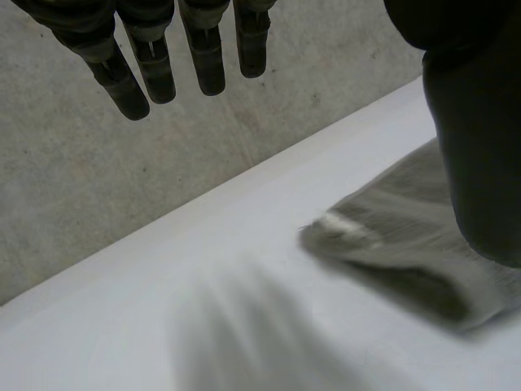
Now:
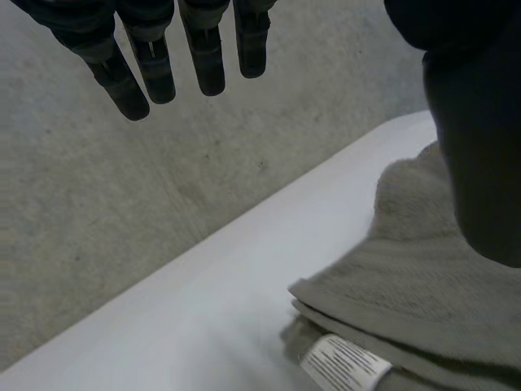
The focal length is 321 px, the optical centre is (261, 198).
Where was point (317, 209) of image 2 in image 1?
[373, 135]
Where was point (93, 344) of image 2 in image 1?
[164, 239]
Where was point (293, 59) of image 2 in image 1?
out of view
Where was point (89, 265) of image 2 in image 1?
[153, 177]
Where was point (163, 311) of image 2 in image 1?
[227, 214]
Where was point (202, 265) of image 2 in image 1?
[258, 182]
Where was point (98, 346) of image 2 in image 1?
[170, 239]
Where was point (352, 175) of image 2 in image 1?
[408, 108]
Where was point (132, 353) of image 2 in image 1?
[204, 241]
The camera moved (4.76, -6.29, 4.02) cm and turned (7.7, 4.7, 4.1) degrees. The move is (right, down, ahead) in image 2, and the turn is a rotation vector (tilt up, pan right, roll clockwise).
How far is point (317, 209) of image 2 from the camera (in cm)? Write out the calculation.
In image 1: (373, 135)
Lens distortion: small
Without the rotation = (373, 135) rotated by (-7.7, -4.7, -4.1) degrees = (339, 173)
Parallax in y = 173 - 209 = -36 px
Pixels from centre = 173 - 198 = -25 px
Depth = (focal length * move down - pixels from centre * move ahead) / parallax = (321 * (-6.29) - (-25) * 4.02) / (-36) = (-2019.09 - (-100.5)) / (-36) = -1918.59 / (-36) = 53.3 cm
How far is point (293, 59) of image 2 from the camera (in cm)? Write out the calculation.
In image 1: out of view, so can't triangulate
Depth by eye ≈ 78.8 cm
